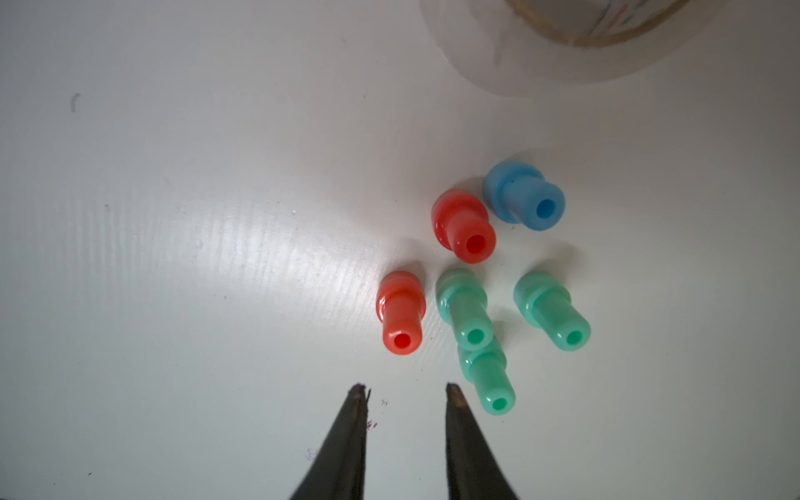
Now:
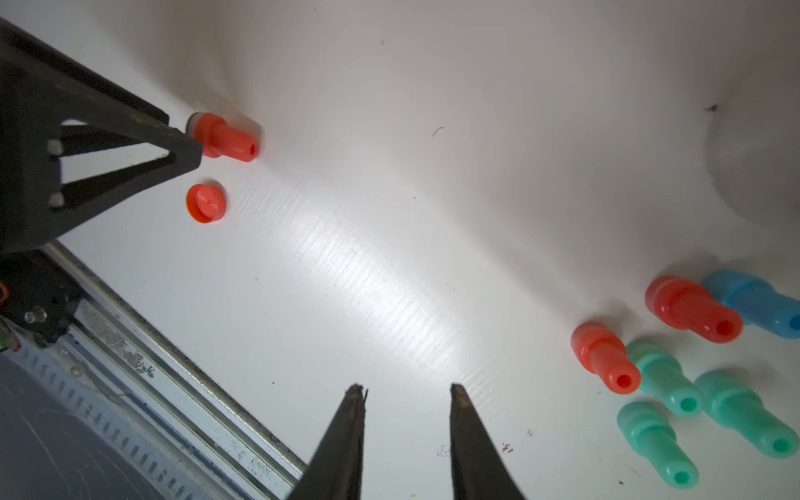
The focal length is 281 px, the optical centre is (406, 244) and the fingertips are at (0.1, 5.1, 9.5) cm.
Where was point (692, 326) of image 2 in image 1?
[454, 249]
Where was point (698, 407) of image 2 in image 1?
[485, 336]
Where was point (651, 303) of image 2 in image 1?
[433, 230]
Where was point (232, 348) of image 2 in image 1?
out of view
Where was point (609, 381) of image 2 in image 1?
[388, 343]
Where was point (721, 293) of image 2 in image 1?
[491, 195]
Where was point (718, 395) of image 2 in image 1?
[529, 297]
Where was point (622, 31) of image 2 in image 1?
out of view
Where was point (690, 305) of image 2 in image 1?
[452, 226]
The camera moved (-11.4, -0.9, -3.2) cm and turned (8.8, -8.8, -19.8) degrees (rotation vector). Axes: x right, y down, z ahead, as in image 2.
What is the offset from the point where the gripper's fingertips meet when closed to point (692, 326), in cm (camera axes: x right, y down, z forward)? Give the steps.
Match in image 1: (454, 249)
Lens distortion: small
Corrected for the turn = (454, 249) rotated by (-8.8, 8.8, 19.8) degrees = (488, 318)
Parallax in x = 488 - 692 = -204 px
Pixels from centre = 488 - 406 = 82 px
Depth = (focal length × move right - pixels from centre × move ahead) / parallax = (281 × (-11.4) - 82 × (-3.2)) / (-204) = (-3203.4 - (-262.4)) / (-204) = -2941 / (-204) = 14.4 cm
Right of the camera ≈ 14.7 cm
Down from the camera ≈ 4.0 cm
From the fingertips = (right, down, depth) - fingertips = (14.7, 4.0, 14.4) - (0.1, 5.1, 9.5) = (14.6, -1.1, 4.9) cm
Between the fingers? no
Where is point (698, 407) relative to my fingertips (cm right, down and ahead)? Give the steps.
Match in image 1: (485, 336)
Lens distortion: small
Corrected for the turn = (485, 336) rotated by (-8.8, 8.8, 19.8) degrees = (492, 425)
Parallax in x = 492 - 698 = -206 px
Pixels from centre = 492 - 406 = 86 px
Depth = (focal length × move right - pixels from centre × move ahead) / parallax = (281 × (-11.4) - 86 × (-3.2)) / (-206) = (-3203.4 - (-275.2)) / (-206) = -2928.2 / (-206) = 14.2 cm
Right of the camera ≈ 14.8 cm
Down from the camera ≈ 7.7 cm
From the fingertips = (right, down, depth) - fingertips = (14.8, 7.7, 14.2) - (0.1, 5.1, 9.5) = (14.7, 2.6, 4.7) cm
Between the fingers? no
